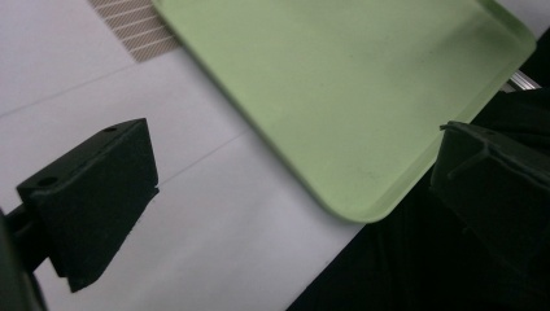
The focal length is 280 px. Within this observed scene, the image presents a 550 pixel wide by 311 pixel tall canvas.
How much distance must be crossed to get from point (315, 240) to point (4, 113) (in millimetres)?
212

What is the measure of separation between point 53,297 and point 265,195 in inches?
4.92

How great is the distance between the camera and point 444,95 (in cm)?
27.6

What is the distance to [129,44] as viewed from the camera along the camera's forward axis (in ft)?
0.713

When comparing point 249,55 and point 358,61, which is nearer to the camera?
point 249,55

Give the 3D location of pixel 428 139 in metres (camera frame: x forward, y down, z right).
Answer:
(0.246, -0.015, 0.135)

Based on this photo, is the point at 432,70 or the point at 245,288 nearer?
the point at 245,288

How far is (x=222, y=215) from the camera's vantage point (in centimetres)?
18.0

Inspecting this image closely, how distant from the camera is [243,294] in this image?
0.163 metres

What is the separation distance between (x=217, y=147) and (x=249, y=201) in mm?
45

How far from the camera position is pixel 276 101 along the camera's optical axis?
0.224 m

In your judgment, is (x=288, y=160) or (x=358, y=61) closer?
(x=288, y=160)

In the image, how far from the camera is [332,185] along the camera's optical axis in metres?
0.204

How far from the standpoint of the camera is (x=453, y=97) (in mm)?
278

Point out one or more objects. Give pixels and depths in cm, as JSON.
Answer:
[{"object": "white table cover", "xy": [214, 246], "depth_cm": 17.0}]

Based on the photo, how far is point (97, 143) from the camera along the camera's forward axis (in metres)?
0.070

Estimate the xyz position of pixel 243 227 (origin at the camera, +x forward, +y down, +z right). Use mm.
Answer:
(180, 46, -20)

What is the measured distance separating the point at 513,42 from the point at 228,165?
1.277ft
